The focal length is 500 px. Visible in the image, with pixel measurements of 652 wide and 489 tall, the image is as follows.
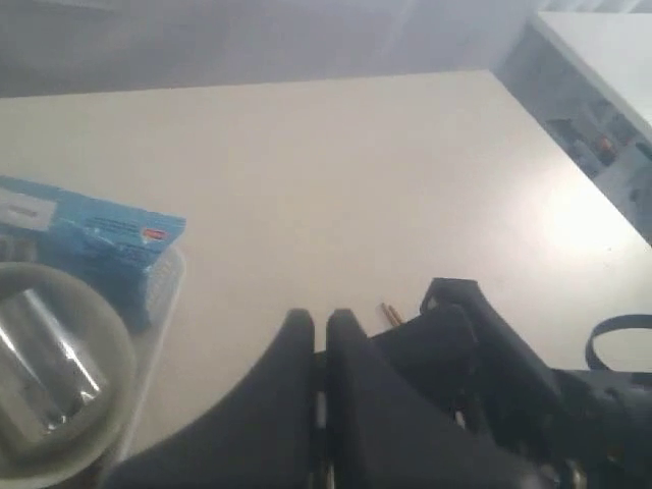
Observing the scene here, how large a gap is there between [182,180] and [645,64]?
4.771 feet

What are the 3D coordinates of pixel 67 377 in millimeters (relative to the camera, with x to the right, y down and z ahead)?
(-136, 83, 270)

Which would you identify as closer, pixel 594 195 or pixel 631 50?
pixel 594 195

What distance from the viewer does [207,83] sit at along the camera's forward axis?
0.951 metres

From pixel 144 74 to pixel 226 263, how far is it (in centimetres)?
55.1

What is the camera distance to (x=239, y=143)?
1.872 feet

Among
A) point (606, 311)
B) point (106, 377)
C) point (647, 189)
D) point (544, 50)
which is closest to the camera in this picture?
point (106, 377)

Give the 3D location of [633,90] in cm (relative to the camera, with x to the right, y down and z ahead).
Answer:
(76.3, -32.6, 125.2)

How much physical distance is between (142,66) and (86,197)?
0.634 meters

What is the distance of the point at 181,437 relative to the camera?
2.53 inches

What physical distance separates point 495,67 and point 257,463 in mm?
1493

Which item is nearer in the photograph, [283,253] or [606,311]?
[283,253]

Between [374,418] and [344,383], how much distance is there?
0.012 meters

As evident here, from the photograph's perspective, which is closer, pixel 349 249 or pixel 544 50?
pixel 349 249

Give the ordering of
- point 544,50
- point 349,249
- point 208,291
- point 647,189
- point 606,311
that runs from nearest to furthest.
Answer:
point 208,291
point 349,249
point 606,311
point 647,189
point 544,50

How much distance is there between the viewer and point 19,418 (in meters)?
0.255

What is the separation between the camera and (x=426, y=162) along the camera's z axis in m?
0.697

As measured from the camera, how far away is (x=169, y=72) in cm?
89.5

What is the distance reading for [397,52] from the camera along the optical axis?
114.5 cm

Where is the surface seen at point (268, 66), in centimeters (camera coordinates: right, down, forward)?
(-11.0, -30.6, 99.1)

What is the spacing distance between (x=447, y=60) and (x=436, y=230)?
0.794m

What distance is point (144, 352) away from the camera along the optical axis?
0.384m

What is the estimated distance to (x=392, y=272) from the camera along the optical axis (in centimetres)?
54.1
